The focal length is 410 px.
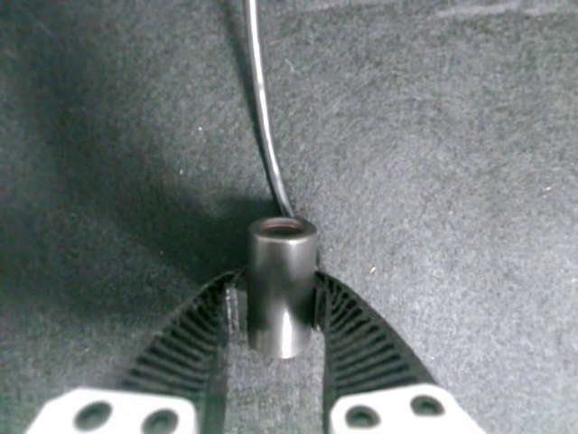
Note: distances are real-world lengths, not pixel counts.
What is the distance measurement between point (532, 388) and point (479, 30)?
116 mm

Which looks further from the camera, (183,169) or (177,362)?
(183,169)

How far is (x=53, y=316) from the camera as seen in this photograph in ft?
0.42

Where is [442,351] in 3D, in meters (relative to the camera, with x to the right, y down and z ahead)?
(0.052, 0.046, 0.135)

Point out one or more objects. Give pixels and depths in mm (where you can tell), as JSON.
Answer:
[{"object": "thin cable", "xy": [263, 118]}, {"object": "dark sleeve", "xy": [282, 289], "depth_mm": 106}]

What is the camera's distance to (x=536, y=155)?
0.13 meters

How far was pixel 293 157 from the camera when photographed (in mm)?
124

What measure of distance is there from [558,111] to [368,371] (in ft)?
0.33

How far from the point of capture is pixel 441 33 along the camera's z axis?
12.1 cm

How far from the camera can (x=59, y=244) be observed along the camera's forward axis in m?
0.12

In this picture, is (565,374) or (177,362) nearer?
(177,362)

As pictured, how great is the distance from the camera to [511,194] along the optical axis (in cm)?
12.8

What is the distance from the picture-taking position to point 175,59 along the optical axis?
0.12 m

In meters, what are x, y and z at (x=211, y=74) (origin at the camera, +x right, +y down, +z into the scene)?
(-0.021, -0.040, 0.120)

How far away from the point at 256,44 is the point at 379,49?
0.04 metres

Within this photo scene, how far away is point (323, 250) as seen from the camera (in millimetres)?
129

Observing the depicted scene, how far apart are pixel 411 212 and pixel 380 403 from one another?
0.07 meters
